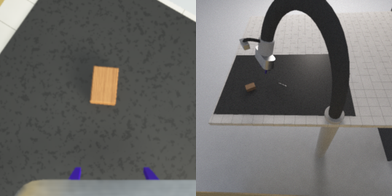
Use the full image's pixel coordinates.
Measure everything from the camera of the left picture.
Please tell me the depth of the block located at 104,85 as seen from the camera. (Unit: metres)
Depth: 0.234 m.
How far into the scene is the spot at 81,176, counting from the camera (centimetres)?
Around 23.6 cm.
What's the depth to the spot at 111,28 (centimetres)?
Roughly 26.9 cm.
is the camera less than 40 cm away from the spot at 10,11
Yes
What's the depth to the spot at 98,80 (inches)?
Maybe 9.3 in.
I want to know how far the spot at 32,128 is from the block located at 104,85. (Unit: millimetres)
Roughly 122 mm in a straight line.
